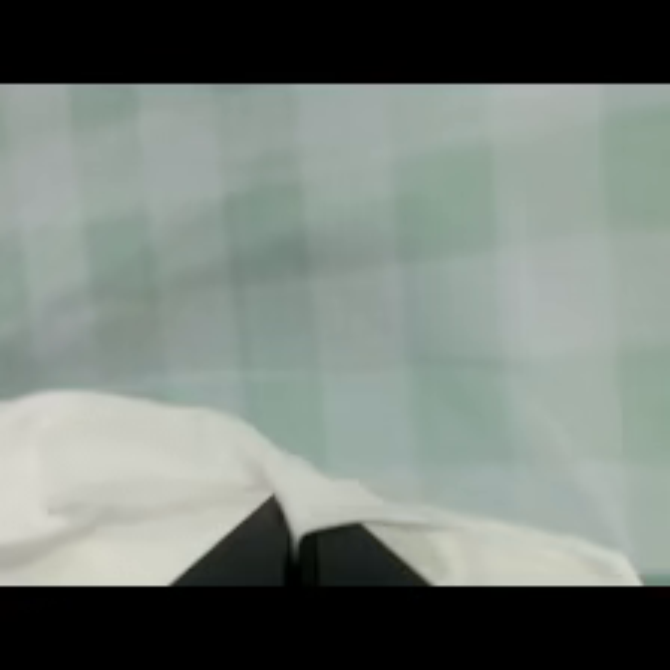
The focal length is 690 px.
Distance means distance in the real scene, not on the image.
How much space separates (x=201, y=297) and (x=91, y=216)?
2.90 inches

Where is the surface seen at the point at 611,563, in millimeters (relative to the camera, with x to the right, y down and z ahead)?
(123, 73, 263)

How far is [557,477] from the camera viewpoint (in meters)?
0.269

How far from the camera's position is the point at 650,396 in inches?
10.00

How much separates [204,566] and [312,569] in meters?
0.034

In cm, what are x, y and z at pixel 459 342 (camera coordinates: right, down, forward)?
(6.9, -1.3, 28.0)

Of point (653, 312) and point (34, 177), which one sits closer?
point (653, 312)

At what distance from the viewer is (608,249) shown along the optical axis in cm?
25.6

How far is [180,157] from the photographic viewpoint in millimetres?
319

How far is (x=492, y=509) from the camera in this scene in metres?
0.280

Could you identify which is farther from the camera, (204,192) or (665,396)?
(204,192)

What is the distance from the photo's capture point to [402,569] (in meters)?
0.139

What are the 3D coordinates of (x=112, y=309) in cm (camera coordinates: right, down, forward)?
(-8.9, -3.2, 34.4)

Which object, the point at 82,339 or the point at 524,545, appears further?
the point at 82,339

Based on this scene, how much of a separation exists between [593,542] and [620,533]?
0.010 meters

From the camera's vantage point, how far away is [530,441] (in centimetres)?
27.2

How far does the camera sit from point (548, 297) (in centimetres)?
26.5

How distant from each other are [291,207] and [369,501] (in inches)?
5.24

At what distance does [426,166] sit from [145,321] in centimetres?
15.2

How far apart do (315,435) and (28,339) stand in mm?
168

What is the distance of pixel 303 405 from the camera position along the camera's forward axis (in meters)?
0.310
